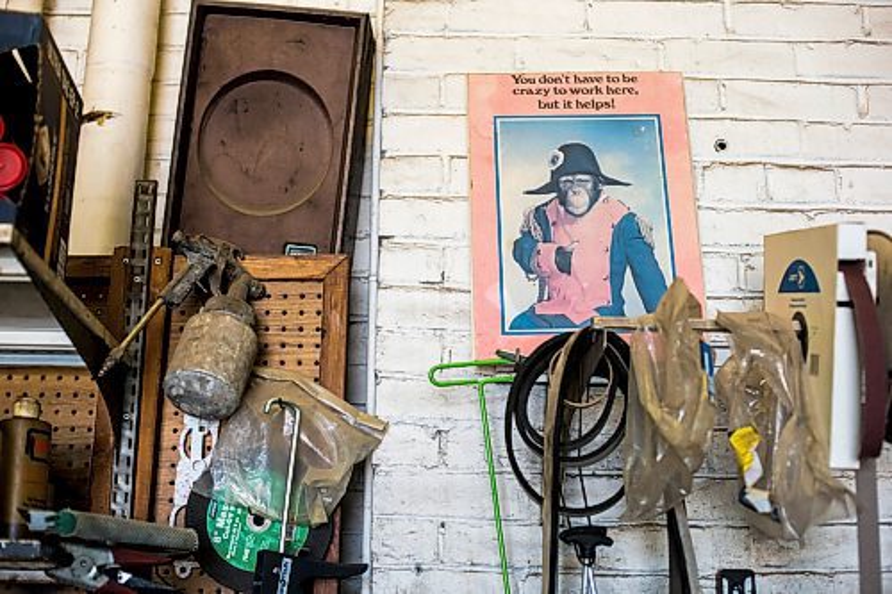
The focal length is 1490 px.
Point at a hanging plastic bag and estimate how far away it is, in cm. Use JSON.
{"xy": [666, 407], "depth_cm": 192.1}
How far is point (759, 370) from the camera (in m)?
1.966
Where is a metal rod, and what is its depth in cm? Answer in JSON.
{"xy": [643, 323], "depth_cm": 198.3}
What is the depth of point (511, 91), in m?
2.366
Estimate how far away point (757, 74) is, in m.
2.392
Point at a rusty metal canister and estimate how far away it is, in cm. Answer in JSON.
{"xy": [213, 359], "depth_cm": 199.2}
